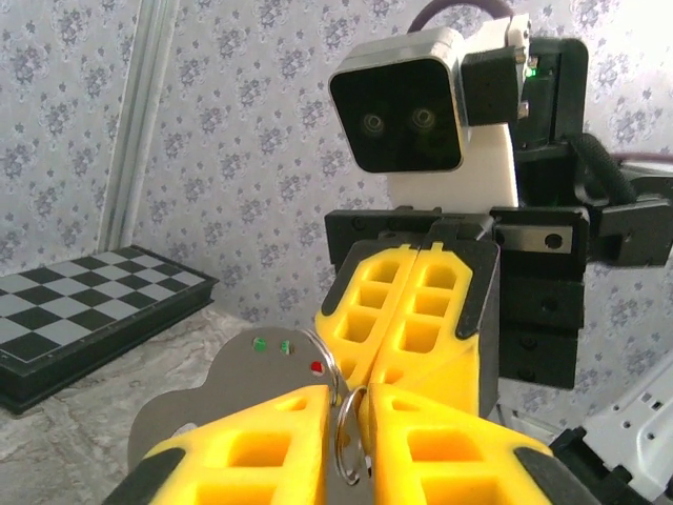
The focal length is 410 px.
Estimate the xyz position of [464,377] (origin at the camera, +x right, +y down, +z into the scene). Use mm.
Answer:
(33, 33, 109)

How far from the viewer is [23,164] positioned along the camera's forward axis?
0.584 meters

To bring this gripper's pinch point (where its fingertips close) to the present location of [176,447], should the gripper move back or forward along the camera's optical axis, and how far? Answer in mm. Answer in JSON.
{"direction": "back", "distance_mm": 28}

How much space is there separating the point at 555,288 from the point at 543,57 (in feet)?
0.379

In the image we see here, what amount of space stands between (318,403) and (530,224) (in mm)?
113

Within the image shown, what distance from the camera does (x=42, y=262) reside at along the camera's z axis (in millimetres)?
675

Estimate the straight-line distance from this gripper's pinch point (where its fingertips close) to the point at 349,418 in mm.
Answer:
12

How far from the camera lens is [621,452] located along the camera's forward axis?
0.350m

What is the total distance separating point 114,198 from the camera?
2.507 ft

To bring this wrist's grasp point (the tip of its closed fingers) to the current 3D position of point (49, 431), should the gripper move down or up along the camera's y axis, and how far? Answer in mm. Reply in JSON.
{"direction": "down", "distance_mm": 133}

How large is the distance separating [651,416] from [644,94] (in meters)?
0.466

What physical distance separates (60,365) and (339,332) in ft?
1.390

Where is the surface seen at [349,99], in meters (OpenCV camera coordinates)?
(0.003, -0.053, 0.141)

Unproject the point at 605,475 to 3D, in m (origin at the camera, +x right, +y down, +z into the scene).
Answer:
(0.227, 0.191, 0.352)

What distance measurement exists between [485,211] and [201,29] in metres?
0.709

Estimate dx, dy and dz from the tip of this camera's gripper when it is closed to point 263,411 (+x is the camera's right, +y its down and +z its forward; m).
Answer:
(-0.016, -0.006, -0.017)

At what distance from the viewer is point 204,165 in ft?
2.449

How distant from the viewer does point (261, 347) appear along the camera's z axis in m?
0.113

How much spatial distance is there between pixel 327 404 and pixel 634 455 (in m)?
0.384

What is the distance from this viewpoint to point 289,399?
0.269 ft

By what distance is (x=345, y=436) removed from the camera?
103mm

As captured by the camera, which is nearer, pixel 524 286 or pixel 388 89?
pixel 388 89

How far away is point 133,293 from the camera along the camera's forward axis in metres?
0.583

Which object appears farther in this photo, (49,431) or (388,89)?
(49,431)

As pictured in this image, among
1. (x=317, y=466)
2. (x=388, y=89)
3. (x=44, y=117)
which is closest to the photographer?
(x=317, y=466)

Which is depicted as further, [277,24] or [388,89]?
[277,24]

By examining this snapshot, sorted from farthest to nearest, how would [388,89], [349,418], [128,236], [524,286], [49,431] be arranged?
1. [128,236]
2. [49,431]
3. [524,286]
4. [388,89]
5. [349,418]
